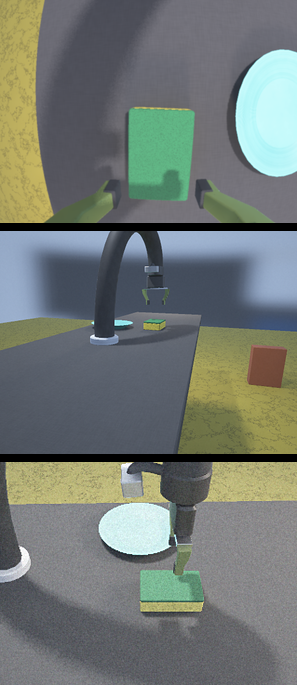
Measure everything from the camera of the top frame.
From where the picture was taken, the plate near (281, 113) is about 8.6 in away.
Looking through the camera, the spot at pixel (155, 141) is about 8.0 in away.
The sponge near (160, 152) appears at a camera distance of 8.0 in.
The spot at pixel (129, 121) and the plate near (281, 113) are 8.6 in apart.
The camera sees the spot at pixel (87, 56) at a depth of 9.4 in.
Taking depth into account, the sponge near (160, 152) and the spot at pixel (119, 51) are 5.6 in apart.
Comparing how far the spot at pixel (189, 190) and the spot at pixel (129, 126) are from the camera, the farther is the spot at pixel (189, 190).
